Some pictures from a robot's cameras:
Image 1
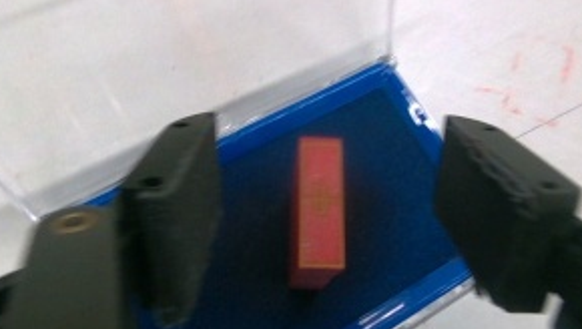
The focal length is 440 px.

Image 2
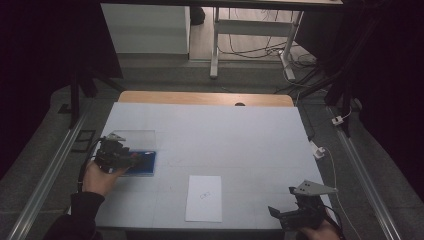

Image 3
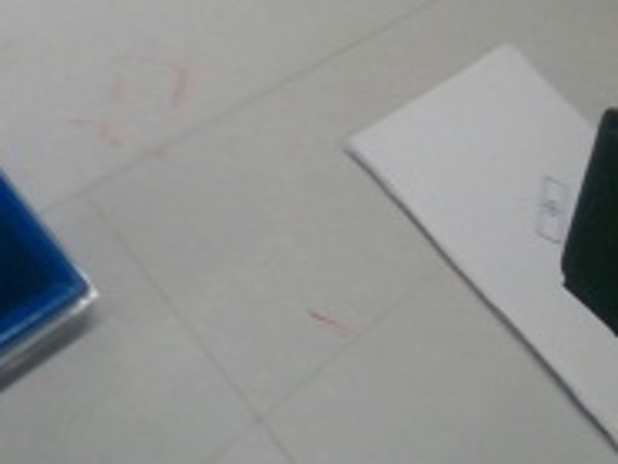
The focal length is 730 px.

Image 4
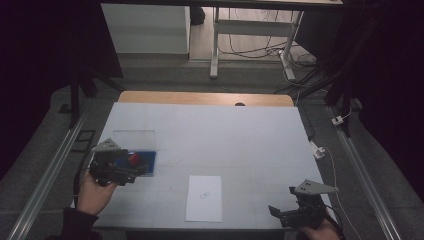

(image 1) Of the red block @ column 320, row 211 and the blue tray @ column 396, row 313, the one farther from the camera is the blue tray.
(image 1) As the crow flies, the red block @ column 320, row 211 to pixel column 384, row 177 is 5.0 centimeters.
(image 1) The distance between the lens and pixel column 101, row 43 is 18.2 centimeters.
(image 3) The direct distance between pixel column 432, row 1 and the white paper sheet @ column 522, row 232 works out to 12.0 centimeters.
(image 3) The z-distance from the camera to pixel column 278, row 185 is 26.4 centimeters.
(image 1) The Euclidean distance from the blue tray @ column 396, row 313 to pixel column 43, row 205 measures 12.7 centimeters.
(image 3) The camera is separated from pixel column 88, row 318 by 21.4 centimeters.
